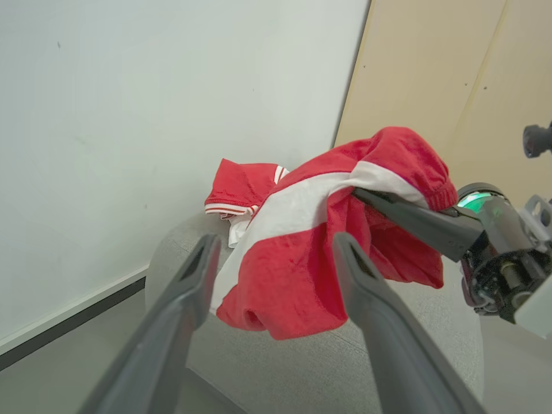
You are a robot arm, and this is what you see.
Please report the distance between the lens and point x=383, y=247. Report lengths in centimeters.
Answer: 21.5
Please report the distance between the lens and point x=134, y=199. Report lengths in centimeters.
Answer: 66.6
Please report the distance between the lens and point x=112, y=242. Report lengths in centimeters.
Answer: 65.2
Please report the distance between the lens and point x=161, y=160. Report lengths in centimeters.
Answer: 69.5
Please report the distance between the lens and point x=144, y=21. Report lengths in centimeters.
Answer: 54.5
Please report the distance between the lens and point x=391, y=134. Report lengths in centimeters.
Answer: 20.4
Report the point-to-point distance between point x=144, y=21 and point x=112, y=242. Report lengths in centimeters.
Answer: 48.2
